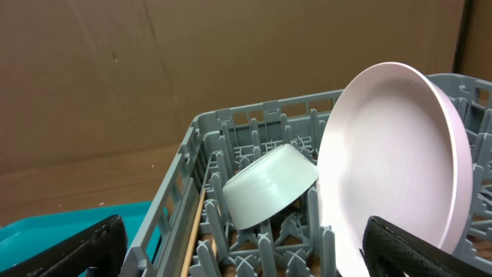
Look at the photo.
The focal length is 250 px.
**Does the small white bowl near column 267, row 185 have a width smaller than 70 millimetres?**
yes

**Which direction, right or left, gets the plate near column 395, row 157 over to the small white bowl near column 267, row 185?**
left

